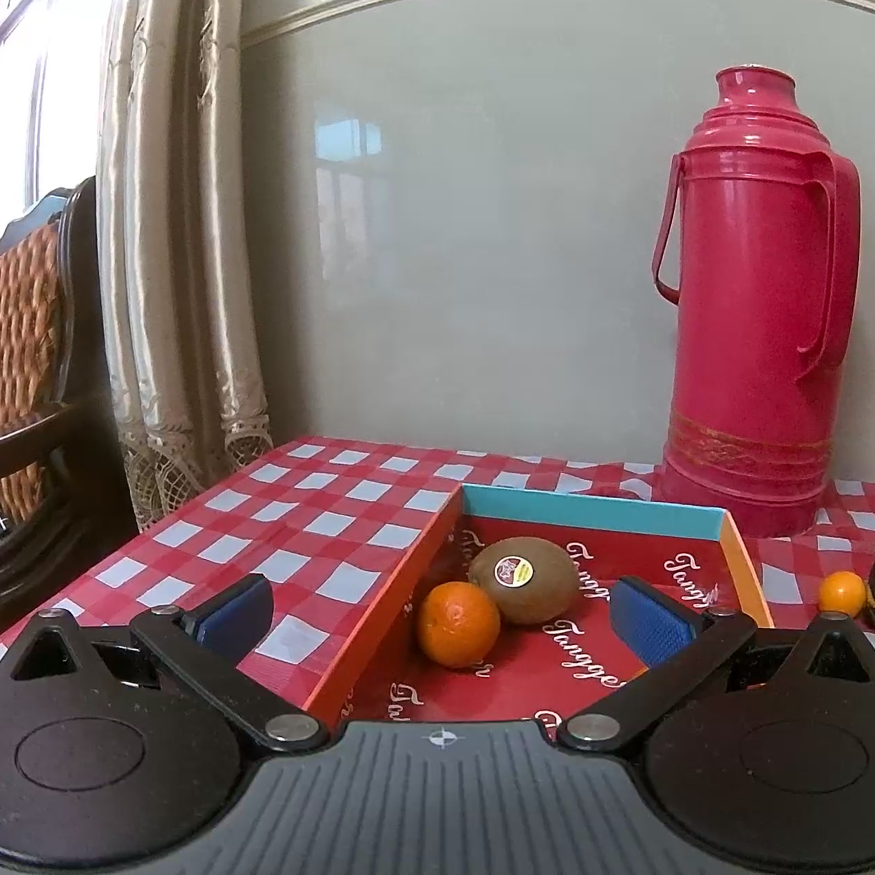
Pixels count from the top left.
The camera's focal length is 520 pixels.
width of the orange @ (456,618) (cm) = 4.1
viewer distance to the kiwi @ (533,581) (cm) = 25.3
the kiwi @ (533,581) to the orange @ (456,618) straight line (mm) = 46
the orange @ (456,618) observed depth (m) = 0.233
